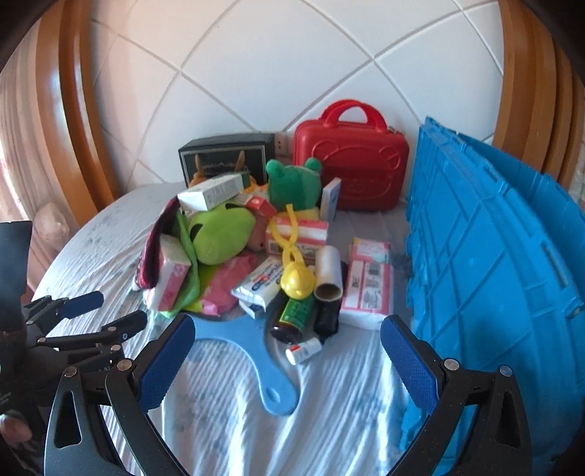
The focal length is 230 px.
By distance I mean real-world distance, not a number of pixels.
The segment joining the point at (292, 445) and the point at (168, 374) has a length of 262 millimetres.
The point at (292, 445) lies at roughly 221 millimetres from the camera.
Seen from the camera, the point at (121, 352) lies at a depth of 107 millimetres.
